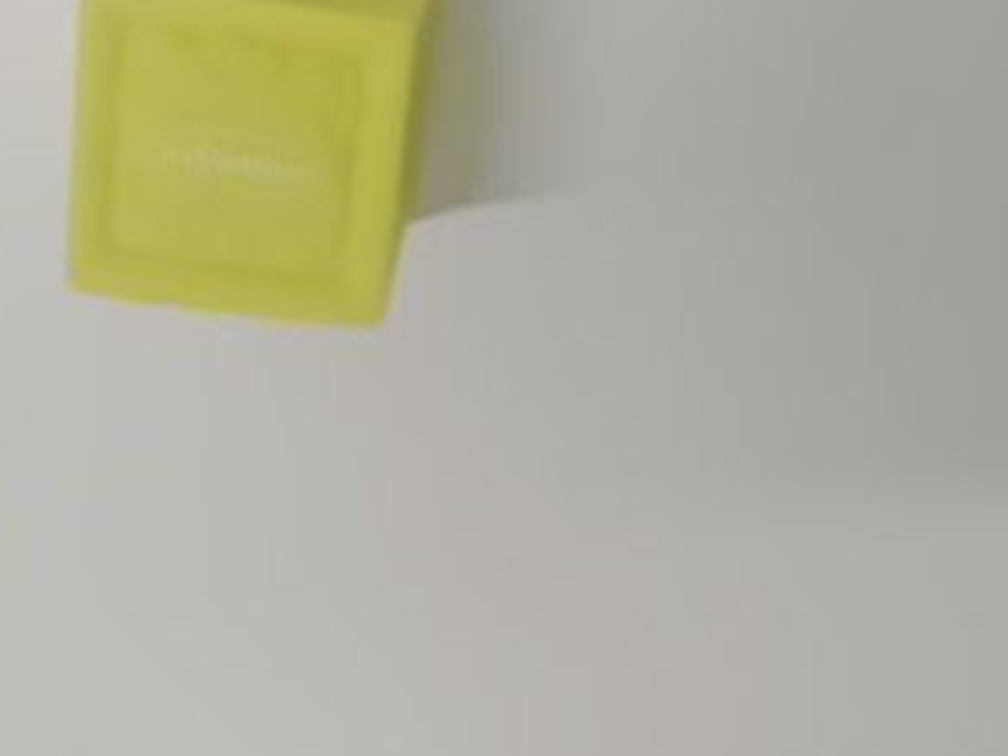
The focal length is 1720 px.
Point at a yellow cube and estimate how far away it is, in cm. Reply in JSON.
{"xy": [246, 69], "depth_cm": 28.2}
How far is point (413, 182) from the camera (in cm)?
33.5
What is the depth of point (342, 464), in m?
0.361
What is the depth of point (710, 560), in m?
0.366
